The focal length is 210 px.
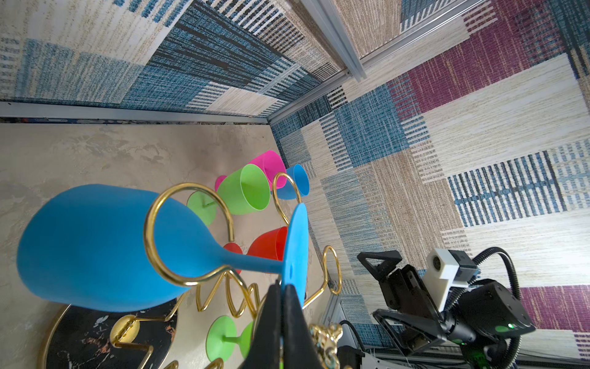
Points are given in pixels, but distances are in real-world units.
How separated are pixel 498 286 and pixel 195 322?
0.508 metres

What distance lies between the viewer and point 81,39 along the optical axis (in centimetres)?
26.1

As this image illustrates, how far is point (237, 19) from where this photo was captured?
334 mm

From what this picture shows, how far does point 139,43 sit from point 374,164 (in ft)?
2.332

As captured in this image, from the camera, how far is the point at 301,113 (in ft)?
2.758

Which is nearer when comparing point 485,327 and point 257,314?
point 257,314

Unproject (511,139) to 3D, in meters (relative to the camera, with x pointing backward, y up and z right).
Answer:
(-0.564, 0.100, 0.624)

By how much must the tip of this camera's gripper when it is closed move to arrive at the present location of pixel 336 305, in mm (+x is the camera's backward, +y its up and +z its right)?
(-768, -445, 222)

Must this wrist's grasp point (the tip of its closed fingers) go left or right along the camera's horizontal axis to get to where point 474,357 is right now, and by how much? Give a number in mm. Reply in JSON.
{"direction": "right", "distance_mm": 312}

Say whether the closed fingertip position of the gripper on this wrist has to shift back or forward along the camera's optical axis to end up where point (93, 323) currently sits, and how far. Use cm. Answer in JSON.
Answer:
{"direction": "forward", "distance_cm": 17.3}

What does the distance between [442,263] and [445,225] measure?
1.620ft

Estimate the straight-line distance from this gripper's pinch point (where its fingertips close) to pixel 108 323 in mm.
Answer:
326

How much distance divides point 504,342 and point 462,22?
70.4 centimetres

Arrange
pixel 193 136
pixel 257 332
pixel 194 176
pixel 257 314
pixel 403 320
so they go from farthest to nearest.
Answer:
pixel 193 136 → pixel 194 176 → pixel 403 320 → pixel 257 314 → pixel 257 332

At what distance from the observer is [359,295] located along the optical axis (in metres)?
0.871

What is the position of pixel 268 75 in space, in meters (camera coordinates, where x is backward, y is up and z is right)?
(-0.551, 0.257, -0.039)

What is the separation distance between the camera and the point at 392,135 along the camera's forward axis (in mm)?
701

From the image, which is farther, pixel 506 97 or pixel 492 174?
pixel 492 174

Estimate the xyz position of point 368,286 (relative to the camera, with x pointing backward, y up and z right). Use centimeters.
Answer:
(-84.4, -41.4, 35.1)

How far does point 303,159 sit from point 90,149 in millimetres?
673

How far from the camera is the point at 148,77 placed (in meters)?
0.373

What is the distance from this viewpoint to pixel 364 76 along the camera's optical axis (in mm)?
650

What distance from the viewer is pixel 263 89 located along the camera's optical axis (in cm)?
62.3

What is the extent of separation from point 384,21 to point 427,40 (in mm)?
210

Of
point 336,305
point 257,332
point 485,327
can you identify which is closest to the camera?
point 257,332

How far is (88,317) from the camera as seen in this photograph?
10.41 inches

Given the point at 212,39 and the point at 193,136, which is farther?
the point at 193,136
